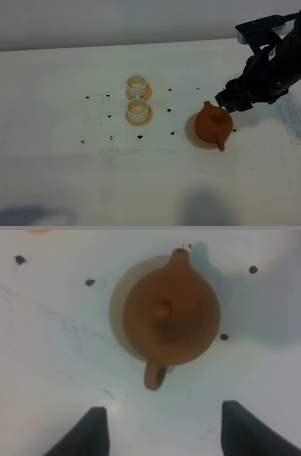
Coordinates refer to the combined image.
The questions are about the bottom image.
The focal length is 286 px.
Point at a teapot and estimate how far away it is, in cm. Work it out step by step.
Position in the image: (171, 316)
Opposite edges: (132, 345), (209, 285)
Size in the image = sqrt((209 - 132)^2 + (345 - 285)^2) = 98 px
Real size ≈ 8.3 cm
Depth = focal length * real size / size in the image = 286 * 8.3 / 98 = 24.2 cm
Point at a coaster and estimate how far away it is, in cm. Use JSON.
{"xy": [118, 310], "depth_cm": 30.4}
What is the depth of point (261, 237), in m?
0.28
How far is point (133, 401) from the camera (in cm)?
31.0
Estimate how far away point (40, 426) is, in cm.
32.3
